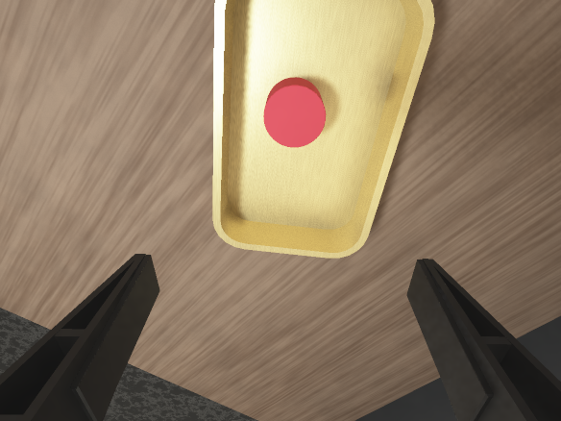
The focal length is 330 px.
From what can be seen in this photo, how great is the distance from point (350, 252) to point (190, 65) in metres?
0.23

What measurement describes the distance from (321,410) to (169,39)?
0.61 m

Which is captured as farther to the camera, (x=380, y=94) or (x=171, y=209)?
(x=171, y=209)

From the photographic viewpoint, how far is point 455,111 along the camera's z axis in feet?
1.00

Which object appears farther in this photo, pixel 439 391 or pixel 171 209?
pixel 439 391

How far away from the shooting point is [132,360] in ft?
1.71

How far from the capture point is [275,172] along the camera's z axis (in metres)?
0.34

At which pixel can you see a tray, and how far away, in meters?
(356, 89), 0.294 meters

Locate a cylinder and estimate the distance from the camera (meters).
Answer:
(294, 112), 0.272 meters

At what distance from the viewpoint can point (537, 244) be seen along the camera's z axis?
382 mm

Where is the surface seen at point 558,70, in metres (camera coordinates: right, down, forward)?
(0.240, -0.121, 0.284)

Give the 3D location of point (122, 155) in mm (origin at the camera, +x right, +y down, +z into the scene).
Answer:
(-160, -56, 336)

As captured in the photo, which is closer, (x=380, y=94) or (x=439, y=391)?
(x=380, y=94)

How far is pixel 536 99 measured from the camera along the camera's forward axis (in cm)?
29.7

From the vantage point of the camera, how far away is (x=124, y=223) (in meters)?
0.38

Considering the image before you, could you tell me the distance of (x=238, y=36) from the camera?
0.27 m

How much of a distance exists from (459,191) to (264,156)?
0.687 ft

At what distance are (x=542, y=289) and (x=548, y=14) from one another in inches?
12.81

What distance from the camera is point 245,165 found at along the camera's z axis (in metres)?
0.34
